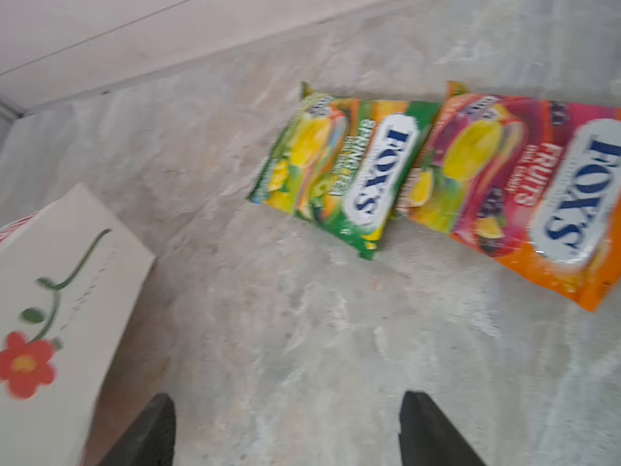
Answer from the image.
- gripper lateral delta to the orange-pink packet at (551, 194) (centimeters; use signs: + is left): -18.1
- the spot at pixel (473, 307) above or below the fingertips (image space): above
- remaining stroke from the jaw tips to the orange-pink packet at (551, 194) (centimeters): 16.7
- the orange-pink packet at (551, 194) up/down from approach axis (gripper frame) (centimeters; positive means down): 2.7
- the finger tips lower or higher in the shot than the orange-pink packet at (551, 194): lower
